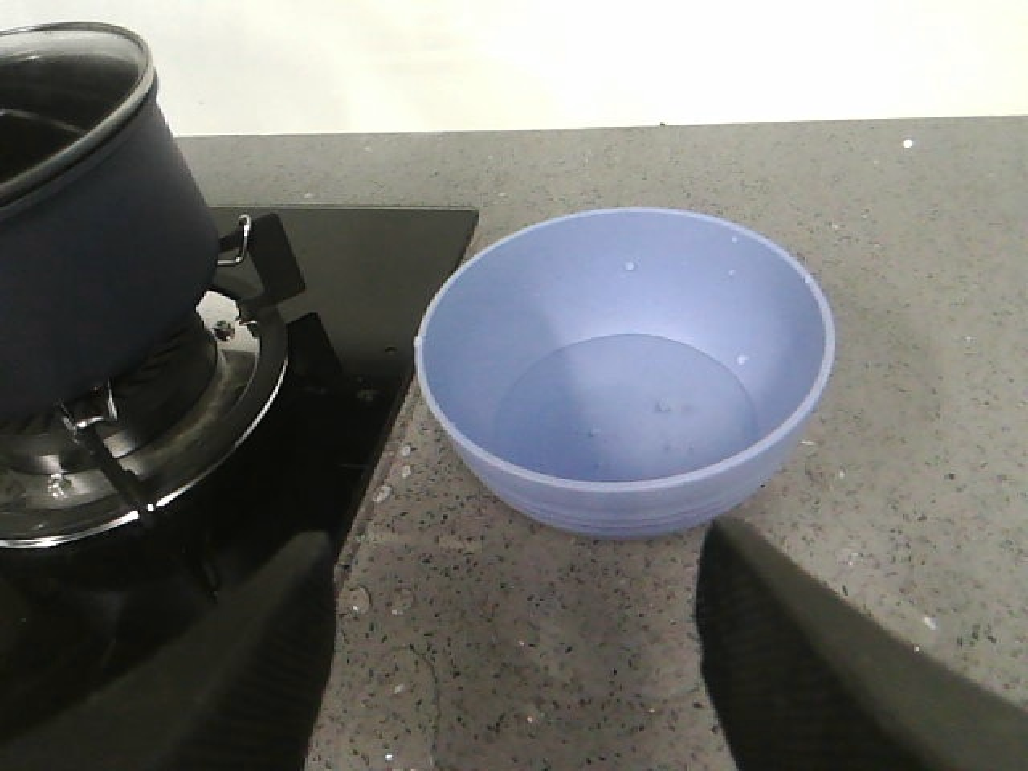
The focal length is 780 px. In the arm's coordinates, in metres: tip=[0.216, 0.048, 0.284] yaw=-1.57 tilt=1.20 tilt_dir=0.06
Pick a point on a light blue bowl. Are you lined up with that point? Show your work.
Light blue bowl: pixel (627, 362)
Spot straight below the gripper: below the picture
Offset right in the picture ≈ 0.029 m
Offset up in the picture ≈ 0.190 m
Picture right, in the arm's axes = (cos(yaw), sin(yaw)) = (cos(-1.57), sin(-1.57)) = (0.001, -1.000)
Picture up, in the arm's axes = (-sin(yaw), cos(yaw)) = (1.000, 0.001)
Move = offset right × picture right + offset up × picture up = 0.029 × (0.001, -1.000) + 0.190 × (1.000, 0.001) = (0.190, -0.029) m
Target = tip + move = (0.216, 0.048) + (0.190, -0.029) = (0.406, 0.019) m
Length of the move = √(0.190² + (-0.029)²) = 0.192 m
Lined up (within 0.02 m)? 0.192 ≥ 0.02, so no
